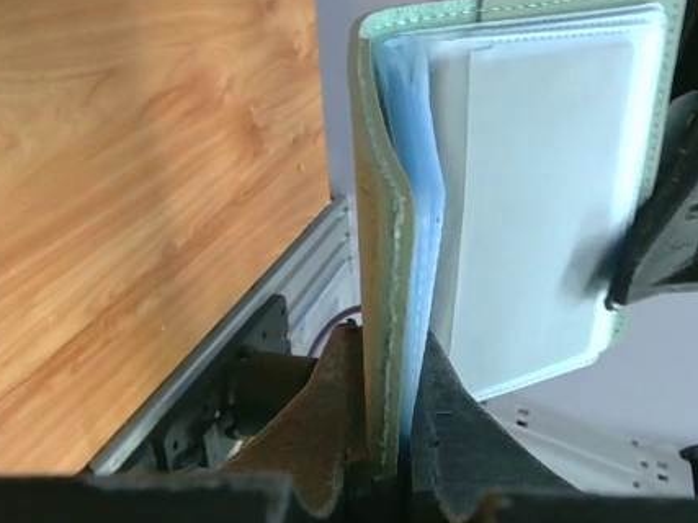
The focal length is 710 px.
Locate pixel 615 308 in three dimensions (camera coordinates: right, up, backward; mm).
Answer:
(72, -13, -186)

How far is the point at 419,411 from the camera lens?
0.097 meters

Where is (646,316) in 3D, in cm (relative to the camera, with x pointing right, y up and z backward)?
(32.1, -5.9, -73.9)

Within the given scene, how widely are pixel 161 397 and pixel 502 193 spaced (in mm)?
340

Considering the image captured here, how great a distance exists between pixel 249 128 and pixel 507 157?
16.20 inches

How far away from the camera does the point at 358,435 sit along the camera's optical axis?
90mm

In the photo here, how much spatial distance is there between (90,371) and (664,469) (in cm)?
37.3

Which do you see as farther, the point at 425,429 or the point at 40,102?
the point at 40,102

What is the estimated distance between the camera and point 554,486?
0.071 m

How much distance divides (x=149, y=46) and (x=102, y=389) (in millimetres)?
193

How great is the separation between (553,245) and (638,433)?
0.723 m

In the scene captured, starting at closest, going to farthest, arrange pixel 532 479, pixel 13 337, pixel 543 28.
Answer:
1. pixel 532 479
2. pixel 543 28
3. pixel 13 337

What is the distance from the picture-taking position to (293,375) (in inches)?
19.92

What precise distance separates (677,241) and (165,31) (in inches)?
12.93

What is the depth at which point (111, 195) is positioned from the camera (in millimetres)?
385

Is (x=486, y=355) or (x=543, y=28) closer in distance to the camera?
(x=543, y=28)

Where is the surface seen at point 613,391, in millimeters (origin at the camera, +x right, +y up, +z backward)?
(303, -148, -788)

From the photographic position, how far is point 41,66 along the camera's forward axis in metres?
0.329

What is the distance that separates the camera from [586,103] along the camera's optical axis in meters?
0.154

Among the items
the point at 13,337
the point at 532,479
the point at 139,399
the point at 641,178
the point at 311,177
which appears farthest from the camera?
the point at 311,177

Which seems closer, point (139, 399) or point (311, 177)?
point (139, 399)

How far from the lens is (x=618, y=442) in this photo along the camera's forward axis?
479 mm

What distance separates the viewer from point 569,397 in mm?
806
